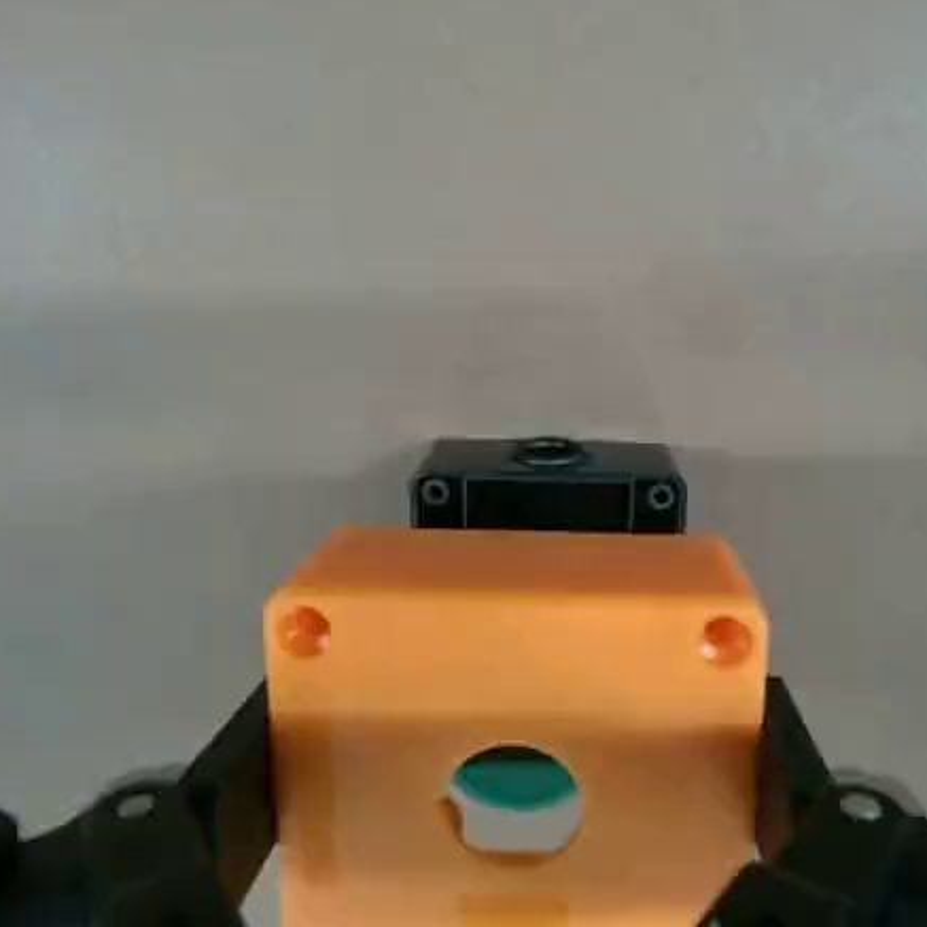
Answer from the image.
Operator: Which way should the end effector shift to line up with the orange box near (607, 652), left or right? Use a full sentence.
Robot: Horizontally, the orange box near (607, 652) is offset from the gripper to the right.
